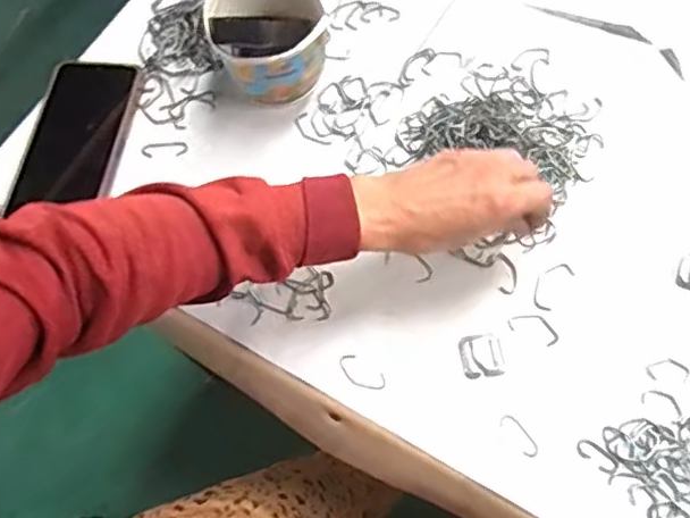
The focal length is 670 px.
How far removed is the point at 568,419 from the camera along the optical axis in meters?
0.474

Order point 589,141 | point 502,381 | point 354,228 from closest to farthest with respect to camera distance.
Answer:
1. point 354,228
2. point 502,381
3. point 589,141

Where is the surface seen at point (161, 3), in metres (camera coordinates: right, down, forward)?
(-0.167, -0.233, 0.620)

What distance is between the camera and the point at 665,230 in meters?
0.523

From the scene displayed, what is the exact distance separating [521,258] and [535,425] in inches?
5.00

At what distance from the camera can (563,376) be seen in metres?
0.486

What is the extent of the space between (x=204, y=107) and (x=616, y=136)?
0.351 m

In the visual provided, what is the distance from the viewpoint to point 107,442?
119.9 centimetres

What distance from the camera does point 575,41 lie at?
1.926ft

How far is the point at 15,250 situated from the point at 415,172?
240mm

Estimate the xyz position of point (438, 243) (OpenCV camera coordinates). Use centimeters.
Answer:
(6.1, -1.0, 43.3)

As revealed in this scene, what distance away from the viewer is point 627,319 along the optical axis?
1.642 ft

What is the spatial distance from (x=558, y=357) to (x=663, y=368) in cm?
7.6

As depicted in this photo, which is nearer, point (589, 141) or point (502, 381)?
point (502, 381)

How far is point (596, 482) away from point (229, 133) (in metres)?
0.393

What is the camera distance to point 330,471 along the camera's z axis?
757 mm

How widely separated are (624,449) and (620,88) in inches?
11.91

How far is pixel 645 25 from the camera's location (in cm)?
59.0

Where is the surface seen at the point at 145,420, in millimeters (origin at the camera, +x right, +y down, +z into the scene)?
(-364, 296, 1241)

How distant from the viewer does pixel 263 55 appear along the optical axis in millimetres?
504

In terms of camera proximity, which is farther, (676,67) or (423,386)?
(676,67)

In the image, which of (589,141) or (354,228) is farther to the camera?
(589,141)

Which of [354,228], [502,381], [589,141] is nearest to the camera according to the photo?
[354,228]
